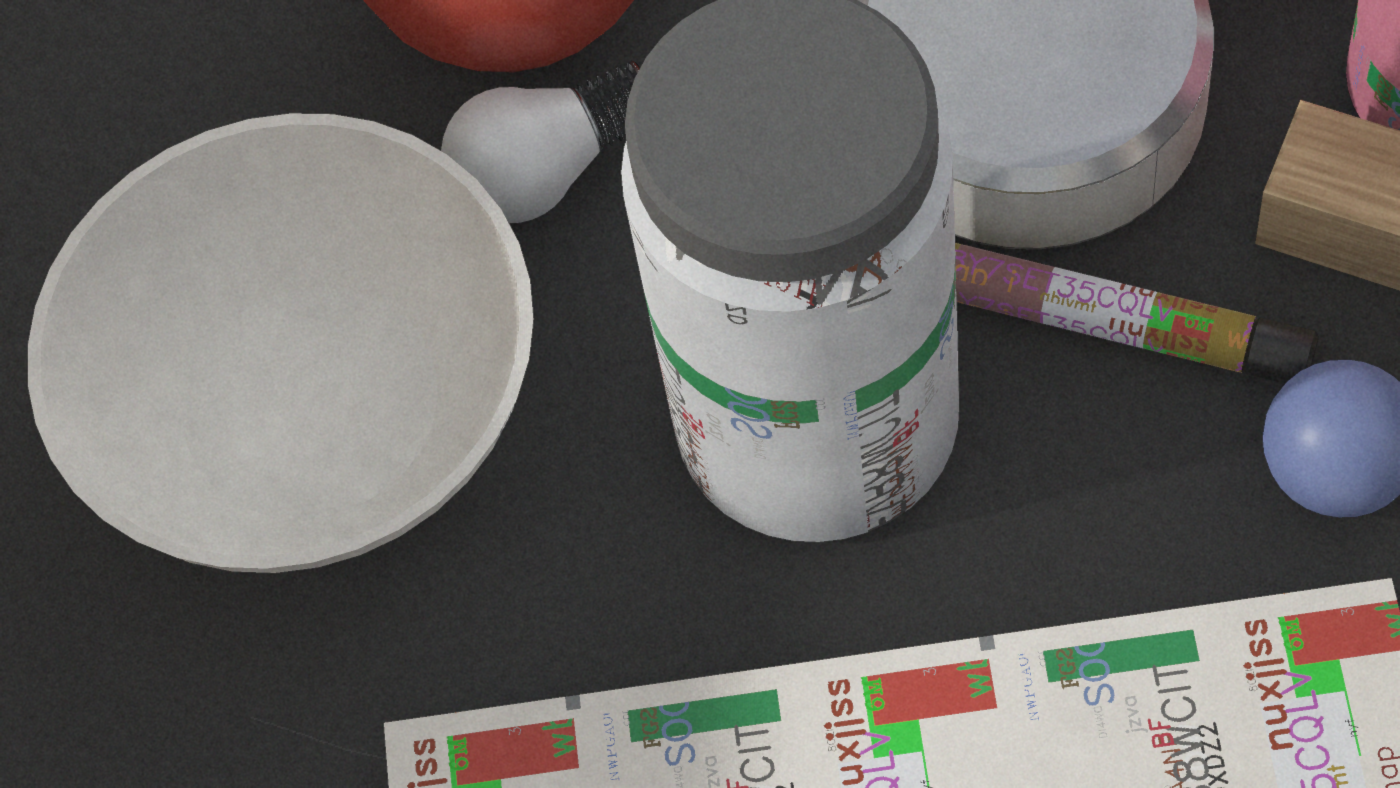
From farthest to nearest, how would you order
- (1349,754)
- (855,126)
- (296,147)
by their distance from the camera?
(296,147), (1349,754), (855,126)

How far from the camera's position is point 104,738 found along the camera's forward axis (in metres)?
0.694

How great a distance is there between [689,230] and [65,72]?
0.832 feet

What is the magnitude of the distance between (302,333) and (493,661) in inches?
3.79

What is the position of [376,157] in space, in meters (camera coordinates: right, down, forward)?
(-0.076, -0.055, 0.719)

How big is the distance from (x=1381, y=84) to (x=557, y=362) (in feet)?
0.664

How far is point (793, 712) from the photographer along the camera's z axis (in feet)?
2.201

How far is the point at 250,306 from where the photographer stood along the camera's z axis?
73.6cm

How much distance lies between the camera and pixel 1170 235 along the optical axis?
2.387 feet

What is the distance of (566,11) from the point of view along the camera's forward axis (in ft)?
2.363

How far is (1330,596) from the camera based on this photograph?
67.2cm

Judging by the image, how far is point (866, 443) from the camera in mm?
654

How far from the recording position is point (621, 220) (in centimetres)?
74.2

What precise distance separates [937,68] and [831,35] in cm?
11.9

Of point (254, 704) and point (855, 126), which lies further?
point (254, 704)

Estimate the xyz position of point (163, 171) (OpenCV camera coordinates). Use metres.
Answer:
(-0.125, -0.052, 0.716)

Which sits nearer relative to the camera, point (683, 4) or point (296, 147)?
point (296, 147)
